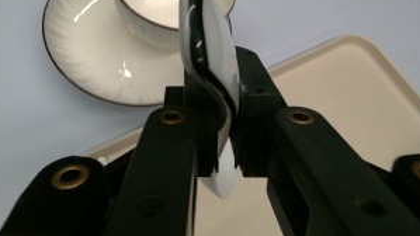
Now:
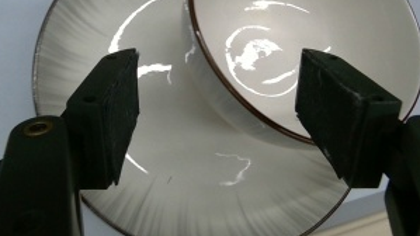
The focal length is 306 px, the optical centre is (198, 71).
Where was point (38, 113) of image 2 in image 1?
[54, 60]
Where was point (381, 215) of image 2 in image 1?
hidden
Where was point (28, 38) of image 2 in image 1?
[32, 36]
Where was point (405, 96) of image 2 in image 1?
[227, 8]
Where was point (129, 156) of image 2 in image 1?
[106, 80]
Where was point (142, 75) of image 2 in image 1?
[102, 40]
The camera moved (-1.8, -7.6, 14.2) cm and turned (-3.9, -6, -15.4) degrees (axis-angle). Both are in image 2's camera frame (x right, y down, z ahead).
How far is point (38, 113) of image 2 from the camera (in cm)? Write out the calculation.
Match in image 1: (54, 60)
Lens distortion: small
With the camera's turn undone = (54, 60) rotated by (3.9, 6, 15.4) degrees = (100, 8)
Parallax in y = 8 − 113 = -105 px
Pixels from centre = 8 − 71 = -63 px
Depth = (focal length × move down − pixels from centre × move ahead) / parallax = (306 × (-7.6) − (-63) × 14.2) / (-105) = (-2325.6 − (-894.6)) / (-105) = -1431 / (-105) = 13.6 cm
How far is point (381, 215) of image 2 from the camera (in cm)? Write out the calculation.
Match in image 1: hidden, so can't triangulate
Depth by eye ≈ 17.3 cm
